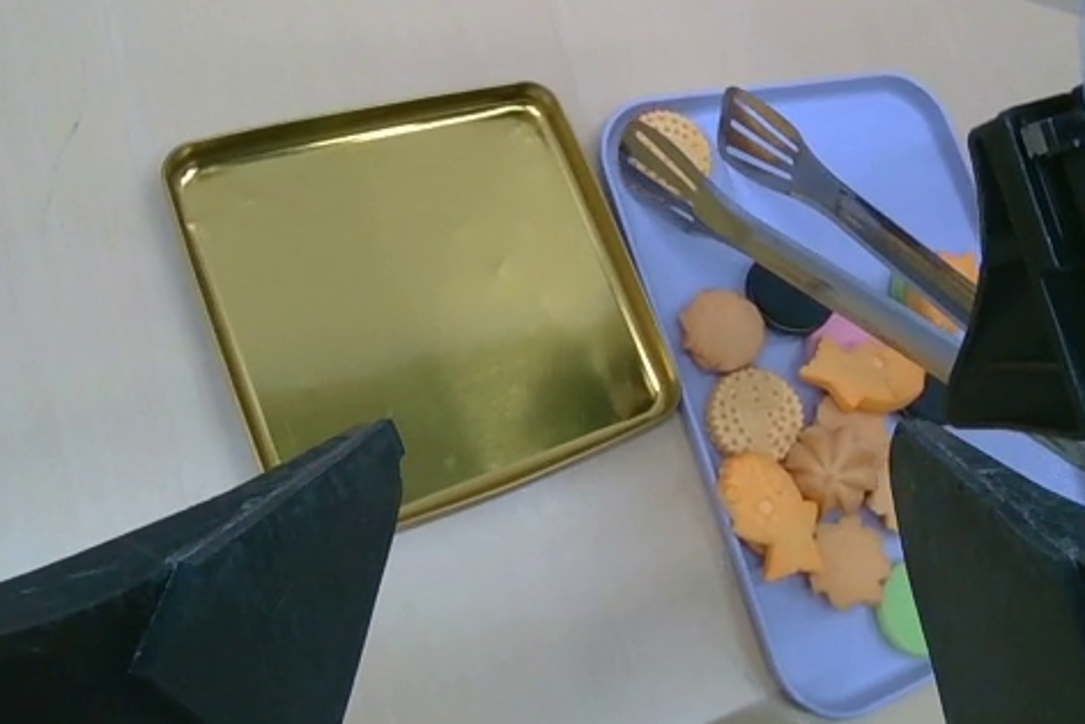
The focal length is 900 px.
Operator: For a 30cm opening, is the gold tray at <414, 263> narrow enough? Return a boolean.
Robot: true
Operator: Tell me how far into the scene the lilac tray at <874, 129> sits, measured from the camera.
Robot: I'd estimate 51.2cm.
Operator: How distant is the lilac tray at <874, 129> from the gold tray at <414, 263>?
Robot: 27.1cm
